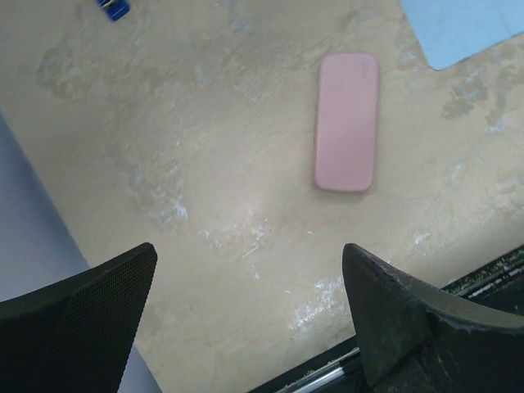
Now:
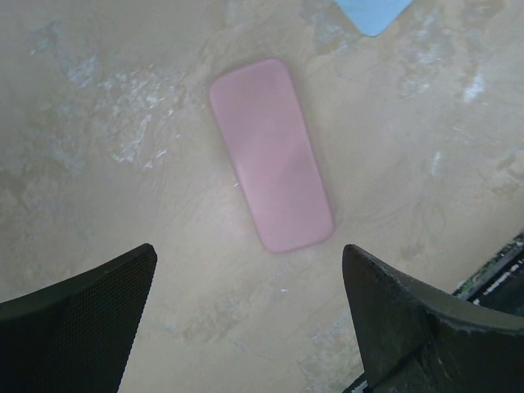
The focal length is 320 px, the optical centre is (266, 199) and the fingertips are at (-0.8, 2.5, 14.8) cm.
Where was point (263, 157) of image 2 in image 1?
[340, 114]
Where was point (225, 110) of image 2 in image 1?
[327, 75]
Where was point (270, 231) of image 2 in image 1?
[324, 168]
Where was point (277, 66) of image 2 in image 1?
[372, 60]
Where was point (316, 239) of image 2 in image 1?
[355, 187]
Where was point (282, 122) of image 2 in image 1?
[362, 95]
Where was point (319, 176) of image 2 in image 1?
[374, 141]
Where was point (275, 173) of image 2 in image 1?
[344, 128]
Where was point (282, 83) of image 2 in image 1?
[371, 70]
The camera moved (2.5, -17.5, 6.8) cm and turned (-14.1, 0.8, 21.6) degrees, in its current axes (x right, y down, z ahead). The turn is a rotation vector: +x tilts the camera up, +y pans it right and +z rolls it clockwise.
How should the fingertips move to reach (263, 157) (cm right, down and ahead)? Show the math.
Match in image 1: (340, 114)
Lens distortion: small
With the camera's turn undone = (340, 114) rotated by (14.1, -0.8, -21.6) degrees = (287, 0)
Shift in y = 0 - 157 = -157 px
Pixels from centre = 0 - 199 = -199 px
Depth = (focal length × move down - pixels from centre × move ahead) / shift = (320 × (-17.5) - (-199) × 6.8) / (-157) = (-5600 - (-1353.2)) / (-157) = -4246.8 / (-157) = 27.0 cm
Right of the camera = (x - centre x) × depth / focal length = (263 - 266) × 27.0 / 320 = -0.3 cm
Down from the camera = (y - centre y) × depth / focal length = (157 - 199) × 27.0 / 320 = -3.5 cm
Offset = (right, down, depth) - fingertips = (-0.3, -3.5, 27.0) - (-0.8, 2.5, 14.8) = (0.5, -6.0, 12.2) cm
If I closed now, would that point be between the fingertips? no
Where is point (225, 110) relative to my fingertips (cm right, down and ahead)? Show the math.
Match in image 1: (327, 75)
Lens distortion: small
With the camera's turn undone = (327, 75) rotated by (14.1, -0.8, -21.6) degrees = (258, -41)
Shift in y = -41 - 110 = -151 px
Pixels from centre = -41 - 199 = -240 px
Depth = (focal length × move down - pixels from centre × move ahead) / shift = (320 × (-17.5) - (-240) × 6.8) / (-151) = (-5600 - (-1632)) / (-151) = -3968 / (-151) = 26.3 cm
Right of the camera = (x - centre x) × depth / focal length = (225 - 266) × 26.3 / 320 = -3.4 cm
Down from the camera = (y - centre y) × depth / focal length = (110 - 199) × 26.3 / 320 = -7.3 cm
Offset = (right, down, depth) - fingertips = (-3.4, -7.3, 26.3) - (-0.8, 2.5, 14.8) = (-2.6, -9.8, 11.5) cm
If I closed now, would that point be between the fingertips? no
